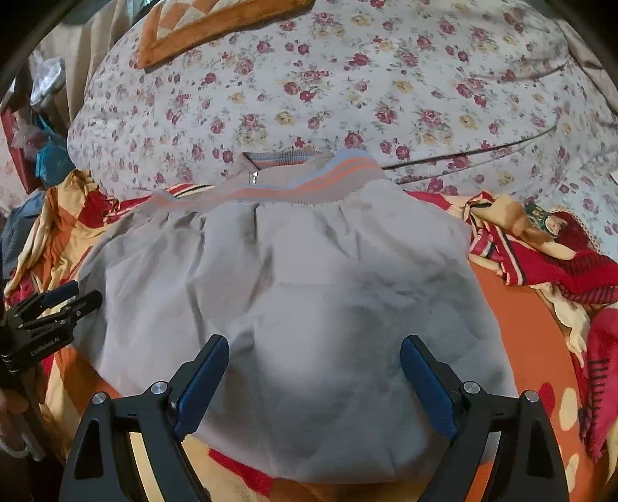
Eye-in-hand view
(1) For this image, determine the depth of the spot at (235, 468). Give it in cm. A rough figure will do. Format: JSON
Solution: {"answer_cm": 10}
(2) how much behind the spot at (207, 333) is the spot at (350, 273)
Give it in cm. A rough figure will do. Format: JSON
Solution: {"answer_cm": 3}
(3) Along the viewing direction, how far away is the garment near (309, 270)? Give it in cm. A rough figure will do. Format: JSON
Solution: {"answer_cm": 15}
